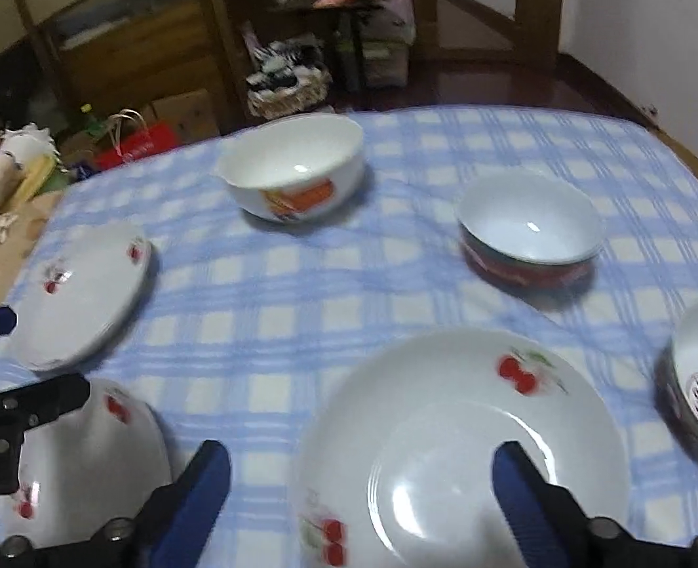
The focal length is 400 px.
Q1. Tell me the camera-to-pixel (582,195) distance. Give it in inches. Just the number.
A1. 10.6

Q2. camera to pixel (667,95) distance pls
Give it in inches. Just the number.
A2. 40.7

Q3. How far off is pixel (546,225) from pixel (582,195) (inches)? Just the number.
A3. 1.5

